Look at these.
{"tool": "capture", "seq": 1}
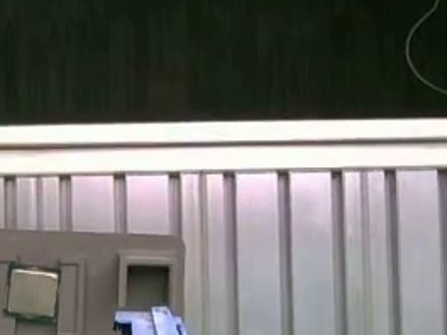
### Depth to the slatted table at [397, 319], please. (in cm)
51.3

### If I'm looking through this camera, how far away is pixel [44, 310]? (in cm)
45.0

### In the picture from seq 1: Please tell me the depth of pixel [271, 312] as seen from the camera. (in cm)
49.7

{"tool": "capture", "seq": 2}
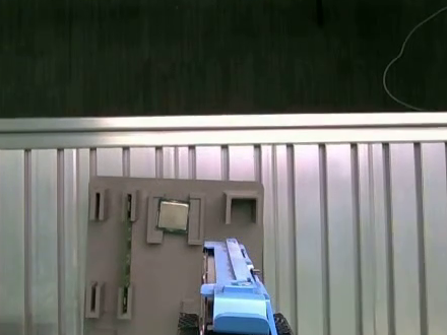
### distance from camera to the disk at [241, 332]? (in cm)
13.1

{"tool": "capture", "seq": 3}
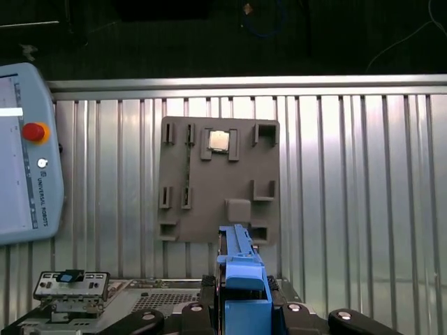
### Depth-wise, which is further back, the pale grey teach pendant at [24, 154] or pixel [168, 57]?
pixel [168, 57]

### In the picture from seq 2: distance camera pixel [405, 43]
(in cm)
136.1

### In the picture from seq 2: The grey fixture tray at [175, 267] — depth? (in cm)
47.5

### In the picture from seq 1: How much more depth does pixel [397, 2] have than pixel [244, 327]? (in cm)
91.5

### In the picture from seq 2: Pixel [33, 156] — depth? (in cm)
47.3

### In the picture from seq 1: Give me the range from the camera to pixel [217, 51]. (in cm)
133.5

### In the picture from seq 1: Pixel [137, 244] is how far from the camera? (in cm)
47.3

